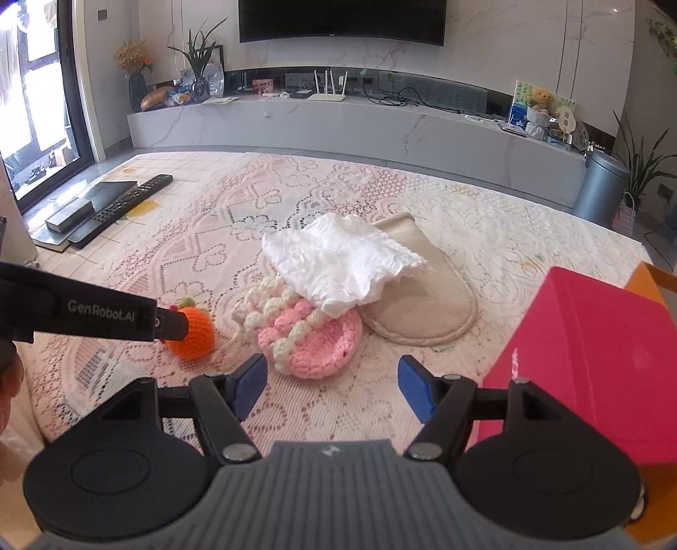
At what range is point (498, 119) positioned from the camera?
4.640 ft

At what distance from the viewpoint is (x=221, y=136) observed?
175.0 centimetres

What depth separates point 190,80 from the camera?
1.673 m

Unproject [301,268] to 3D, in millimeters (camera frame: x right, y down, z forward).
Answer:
(-25, -15, 242)

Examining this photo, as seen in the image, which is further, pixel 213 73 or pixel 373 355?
pixel 213 73

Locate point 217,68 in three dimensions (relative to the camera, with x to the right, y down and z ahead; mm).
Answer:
(-777, -1461, 1634)

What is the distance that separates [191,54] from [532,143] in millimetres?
2077

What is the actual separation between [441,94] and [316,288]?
1.753 metres

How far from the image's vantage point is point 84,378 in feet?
0.684

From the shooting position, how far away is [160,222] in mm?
389

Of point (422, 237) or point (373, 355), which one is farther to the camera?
point (422, 237)

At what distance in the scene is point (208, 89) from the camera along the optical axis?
1701 mm

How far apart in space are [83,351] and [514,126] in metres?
1.911

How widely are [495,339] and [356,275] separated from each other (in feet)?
0.459

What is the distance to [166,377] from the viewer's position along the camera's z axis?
22.2 cm

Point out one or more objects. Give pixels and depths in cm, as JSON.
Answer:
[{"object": "pink box", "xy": [593, 363], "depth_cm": 10.1}, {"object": "crumpled white cloth", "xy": [338, 262], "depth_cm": 24.6}, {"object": "beige slipper", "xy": [427, 305], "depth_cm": 26.6}]

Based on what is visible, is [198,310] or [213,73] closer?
[198,310]

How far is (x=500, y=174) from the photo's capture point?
4.652ft
